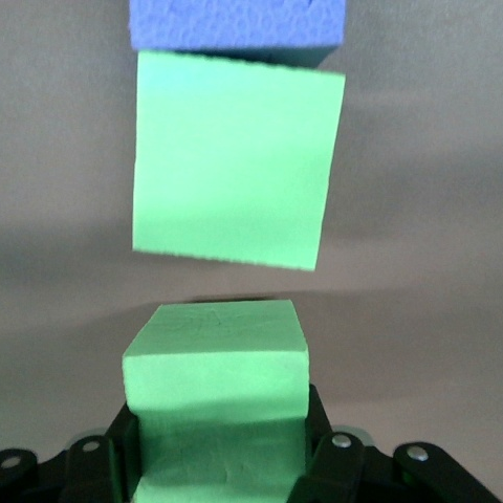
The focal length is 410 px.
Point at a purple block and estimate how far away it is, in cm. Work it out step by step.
Pixel: (235, 24)
Edge pixels: (130, 33), (344, 33)
Size in pixels = 344 - 130 = 214 px
Real size ≈ 6.2 cm
Depth = focal length · real size / size in pixels = 410 · 6.2 / 214 = 11.9 cm
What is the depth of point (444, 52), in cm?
16.8
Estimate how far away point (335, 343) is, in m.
0.21
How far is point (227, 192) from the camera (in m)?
0.13
